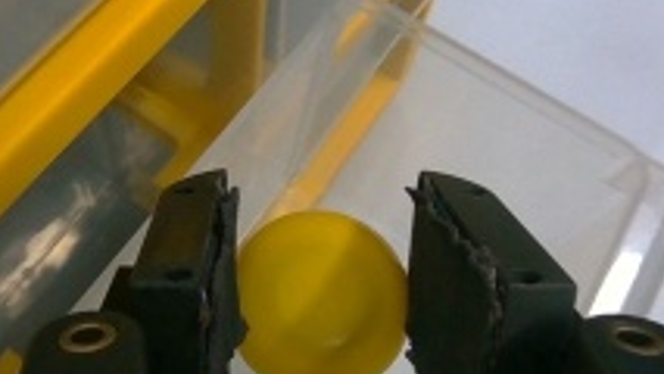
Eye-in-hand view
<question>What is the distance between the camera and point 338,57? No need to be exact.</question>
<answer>15 centimeters</answer>
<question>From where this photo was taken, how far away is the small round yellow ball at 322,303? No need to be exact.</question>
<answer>9 centimeters</answer>
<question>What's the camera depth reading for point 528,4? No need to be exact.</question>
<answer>42 centimeters</answer>
